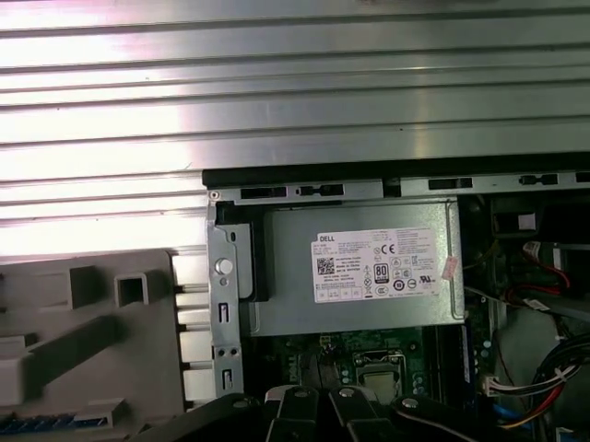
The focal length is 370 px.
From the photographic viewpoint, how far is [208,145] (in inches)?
15.02

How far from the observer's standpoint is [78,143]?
0.379m

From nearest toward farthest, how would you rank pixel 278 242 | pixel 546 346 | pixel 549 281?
pixel 278 242, pixel 549 281, pixel 546 346

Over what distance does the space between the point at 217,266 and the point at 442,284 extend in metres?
0.137

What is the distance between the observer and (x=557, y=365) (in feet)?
1.041

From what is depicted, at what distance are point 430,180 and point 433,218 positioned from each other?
0.080 ft

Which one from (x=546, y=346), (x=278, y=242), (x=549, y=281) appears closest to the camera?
(x=278, y=242)

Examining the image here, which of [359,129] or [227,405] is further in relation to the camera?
[359,129]

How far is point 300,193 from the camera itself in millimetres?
214

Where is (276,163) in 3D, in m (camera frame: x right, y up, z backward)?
(-0.020, 0.065, -0.387)

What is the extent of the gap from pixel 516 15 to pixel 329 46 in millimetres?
209

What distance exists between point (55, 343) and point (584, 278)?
1.383ft

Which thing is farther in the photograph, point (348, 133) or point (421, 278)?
point (348, 133)

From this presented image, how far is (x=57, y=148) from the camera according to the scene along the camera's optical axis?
0.379m

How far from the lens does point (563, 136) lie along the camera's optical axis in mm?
391

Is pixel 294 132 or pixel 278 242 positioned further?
pixel 294 132

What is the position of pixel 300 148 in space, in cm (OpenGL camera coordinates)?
(0.6, 8.0, -38.4)

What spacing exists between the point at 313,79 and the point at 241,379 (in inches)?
12.04

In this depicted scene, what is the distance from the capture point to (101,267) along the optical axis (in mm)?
371

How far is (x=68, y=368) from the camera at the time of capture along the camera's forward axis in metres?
0.289

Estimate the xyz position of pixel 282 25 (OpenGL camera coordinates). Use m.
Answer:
(-0.013, 0.213, -0.386)

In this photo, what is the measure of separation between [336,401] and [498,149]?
1.219 ft

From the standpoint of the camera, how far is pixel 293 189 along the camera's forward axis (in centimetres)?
21.4
